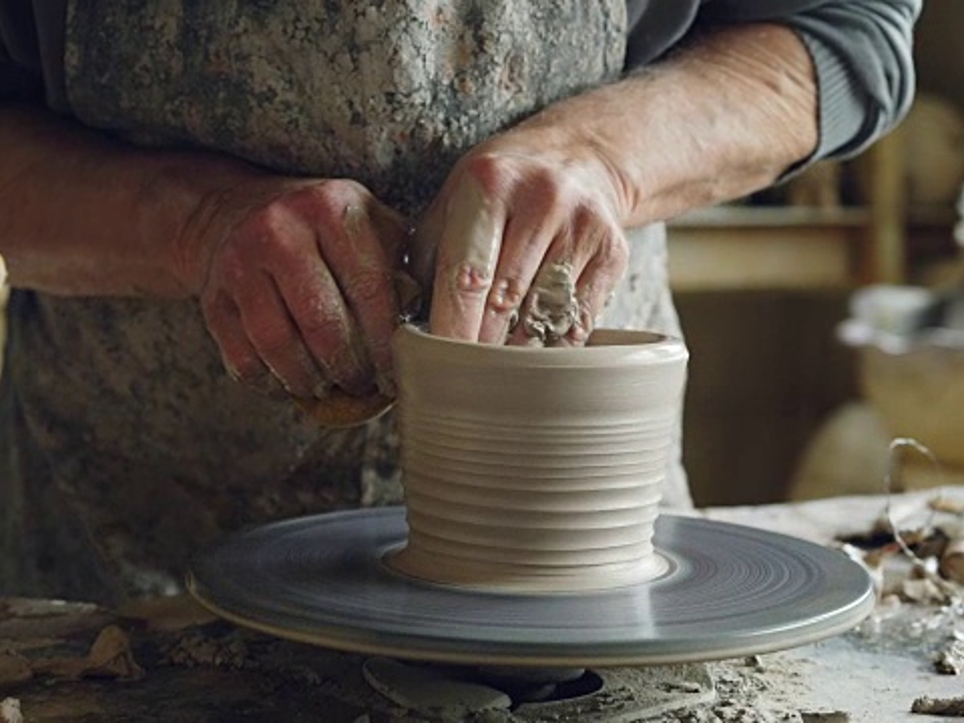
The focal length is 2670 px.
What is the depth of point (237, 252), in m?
1.26
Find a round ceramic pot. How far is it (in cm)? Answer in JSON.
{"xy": [535, 458], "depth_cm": 117.9}
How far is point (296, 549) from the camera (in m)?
1.23
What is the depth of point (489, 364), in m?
1.16
